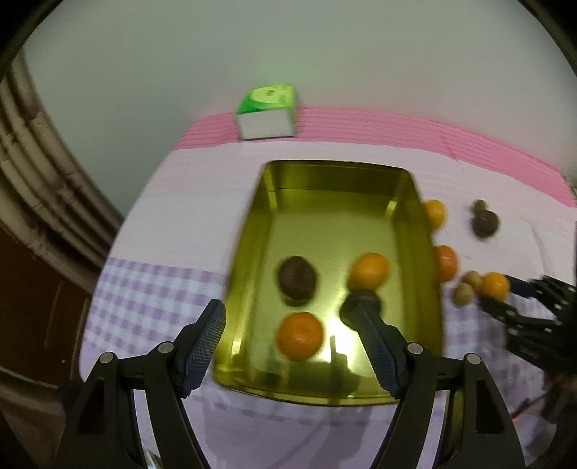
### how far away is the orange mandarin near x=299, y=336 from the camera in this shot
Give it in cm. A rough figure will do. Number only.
16

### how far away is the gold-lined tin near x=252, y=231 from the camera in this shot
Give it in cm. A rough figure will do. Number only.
22

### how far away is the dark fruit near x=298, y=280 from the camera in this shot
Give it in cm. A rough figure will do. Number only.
19

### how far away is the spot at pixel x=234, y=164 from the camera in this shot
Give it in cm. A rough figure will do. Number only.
33

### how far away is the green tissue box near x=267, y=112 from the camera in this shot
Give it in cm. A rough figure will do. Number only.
31

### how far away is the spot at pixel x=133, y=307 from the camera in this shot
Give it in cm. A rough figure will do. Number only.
21

